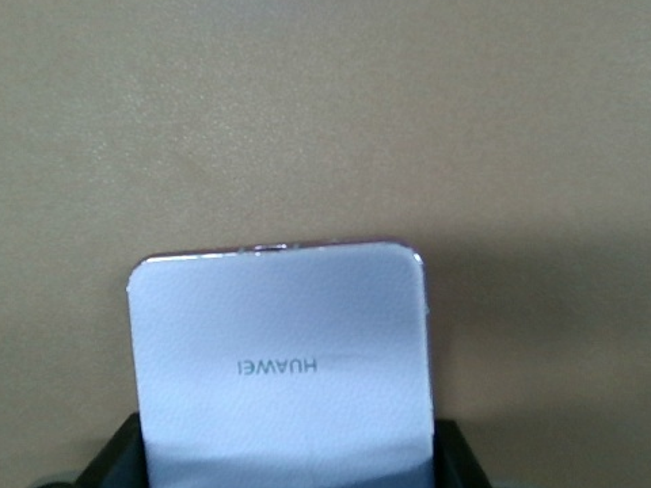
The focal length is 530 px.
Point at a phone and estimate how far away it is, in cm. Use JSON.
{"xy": [284, 374], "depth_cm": 13.1}
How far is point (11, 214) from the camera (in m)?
0.148
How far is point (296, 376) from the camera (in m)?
0.131
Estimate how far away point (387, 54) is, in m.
0.141
